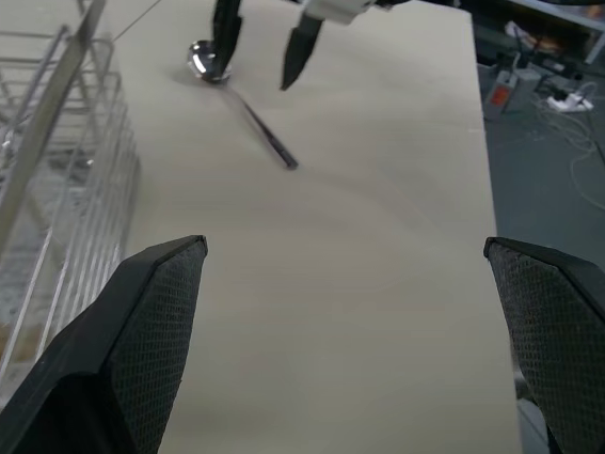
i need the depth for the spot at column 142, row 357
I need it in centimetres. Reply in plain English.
The photo places the spot at column 142, row 357 at a depth of 6.7 cm.
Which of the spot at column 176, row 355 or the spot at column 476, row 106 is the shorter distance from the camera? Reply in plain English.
Between the spot at column 476, row 106 and the spot at column 176, row 355, the nearer to the camera turns out to be the spot at column 176, row 355.
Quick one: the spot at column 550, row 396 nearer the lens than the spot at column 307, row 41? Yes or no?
yes
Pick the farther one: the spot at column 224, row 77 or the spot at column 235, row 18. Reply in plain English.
Of the pair the spot at column 224, row 77 and the spot at column 235, row 18, the one farther out is the spot at column 224, row 77.
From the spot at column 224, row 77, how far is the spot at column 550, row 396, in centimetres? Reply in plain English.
The distance separating the spot at column 224, row 77 and the spot at column 550, row 396 is roughly 37.9 cm.
